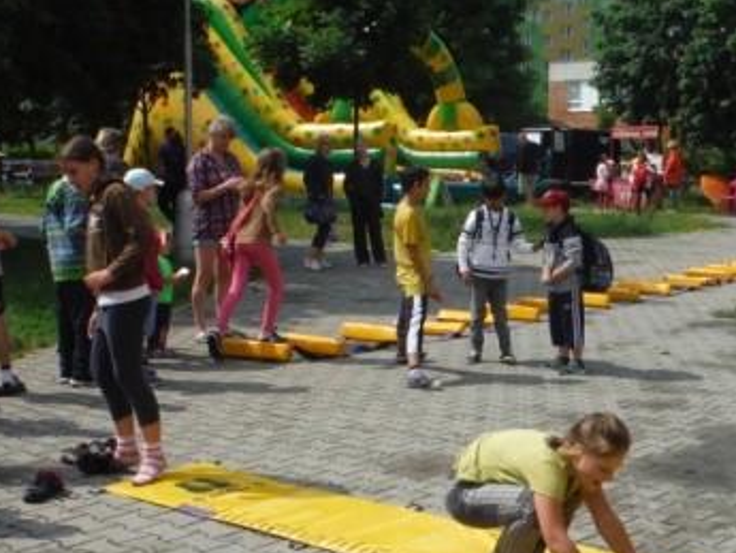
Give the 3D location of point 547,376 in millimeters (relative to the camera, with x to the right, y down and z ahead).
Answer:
(1406, 787, 10123)

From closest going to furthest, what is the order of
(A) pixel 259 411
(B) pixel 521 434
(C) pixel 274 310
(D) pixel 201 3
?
(B) pixel 521 434
(A) pixel 259 411
(C) pixel 274 310
(D) pixel 201 3

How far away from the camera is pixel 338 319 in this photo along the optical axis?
44.3 ft

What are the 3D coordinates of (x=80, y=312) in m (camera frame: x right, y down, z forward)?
(-2.04, 0.26, 9.21)

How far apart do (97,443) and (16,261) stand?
1141 centimetres

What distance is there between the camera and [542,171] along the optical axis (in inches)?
1627

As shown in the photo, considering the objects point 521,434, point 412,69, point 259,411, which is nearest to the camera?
point 521,434

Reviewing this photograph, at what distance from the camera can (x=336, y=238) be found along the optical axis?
22.6 meters

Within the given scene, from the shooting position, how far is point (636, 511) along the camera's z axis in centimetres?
633

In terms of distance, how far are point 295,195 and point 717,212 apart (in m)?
11.0

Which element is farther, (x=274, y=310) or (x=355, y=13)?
(x=355, y=13)

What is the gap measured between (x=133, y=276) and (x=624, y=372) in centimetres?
491

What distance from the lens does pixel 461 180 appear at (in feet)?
111

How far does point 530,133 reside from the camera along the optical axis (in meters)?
42.6

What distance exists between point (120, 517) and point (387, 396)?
341cm

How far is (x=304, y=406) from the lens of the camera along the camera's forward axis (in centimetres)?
895

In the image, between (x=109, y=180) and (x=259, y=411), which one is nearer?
(x=109, y=180)

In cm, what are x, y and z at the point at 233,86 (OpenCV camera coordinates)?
(-316, -446, 3052)

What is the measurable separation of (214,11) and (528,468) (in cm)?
2632

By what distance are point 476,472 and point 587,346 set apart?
657 cm

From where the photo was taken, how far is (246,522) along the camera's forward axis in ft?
20.0

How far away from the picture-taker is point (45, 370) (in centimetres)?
1034

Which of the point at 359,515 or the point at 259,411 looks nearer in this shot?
the point at 359,515
